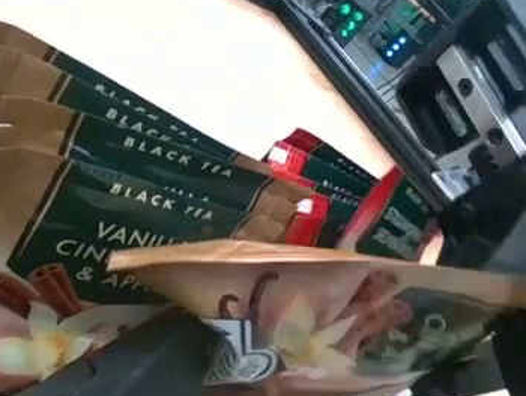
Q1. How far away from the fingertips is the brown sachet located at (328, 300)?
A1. about 2.4 centimeters

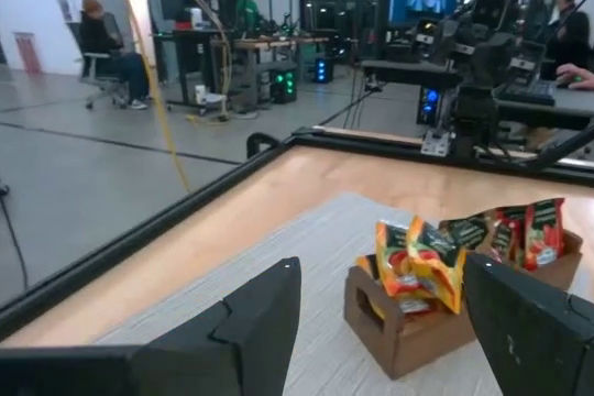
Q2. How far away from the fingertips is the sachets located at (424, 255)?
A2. about 20.9 centimeters

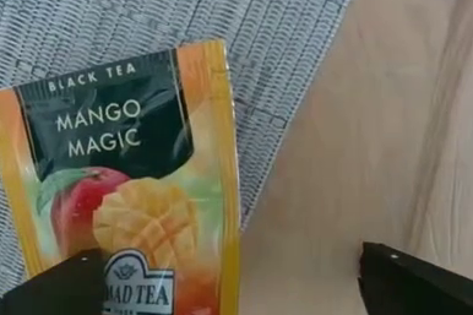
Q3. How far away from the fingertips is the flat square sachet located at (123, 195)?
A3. about 3.6 centimeters

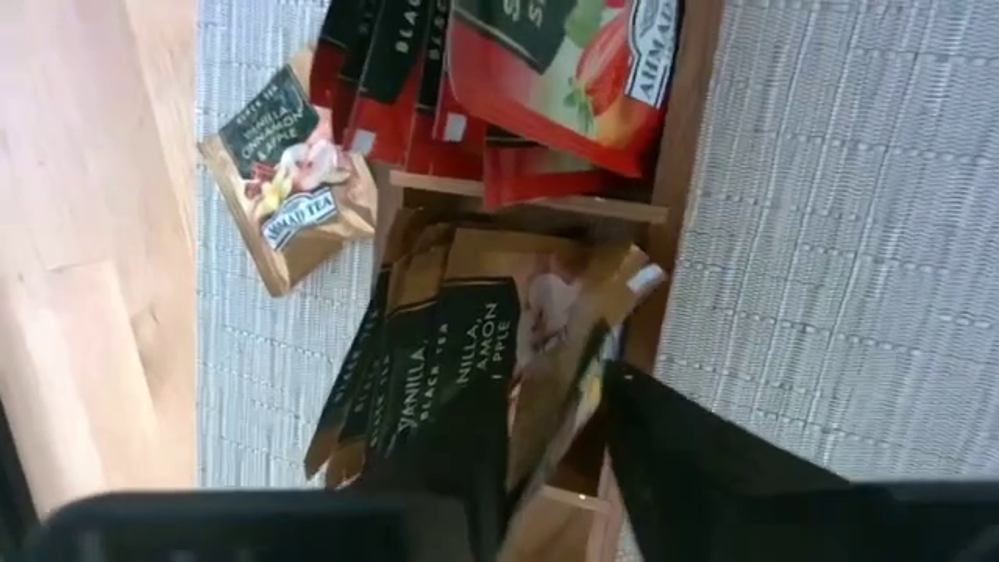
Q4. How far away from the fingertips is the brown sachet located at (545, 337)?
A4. about 1.2 centimeters

